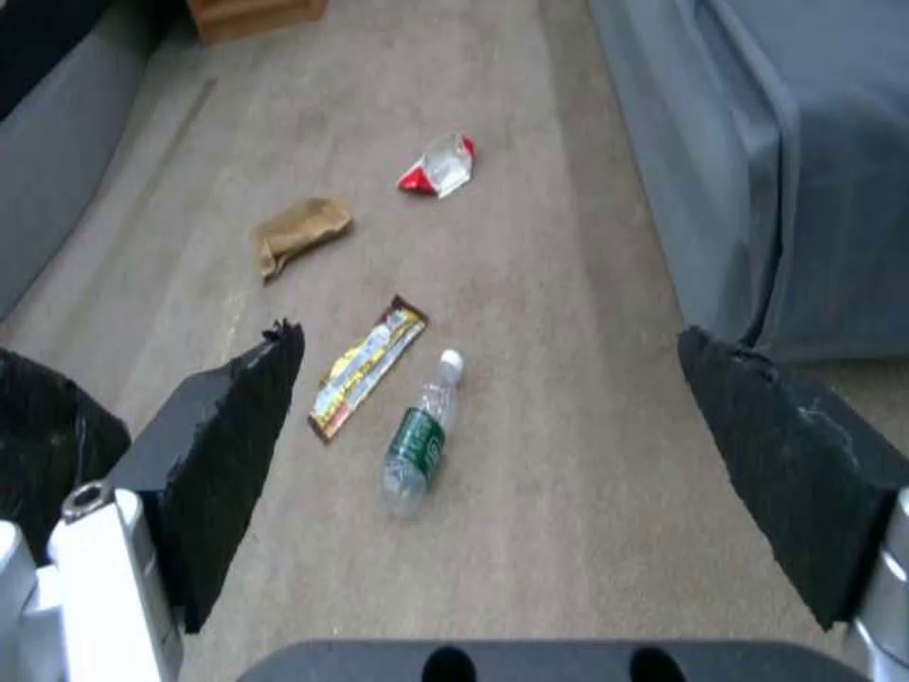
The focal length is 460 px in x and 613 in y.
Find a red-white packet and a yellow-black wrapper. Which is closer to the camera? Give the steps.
Red-white packet: pixel (437, 166), depth ~ 88.4 cm
Yellow-black wrapper: pixel (365, 370), depth ~ 68.9 cm
Compare the depths: 68.9 < 88.4
Answer: yellow-black wrapper
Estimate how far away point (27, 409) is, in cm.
44.2
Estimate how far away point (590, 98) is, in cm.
96.8
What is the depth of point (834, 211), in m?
0.37
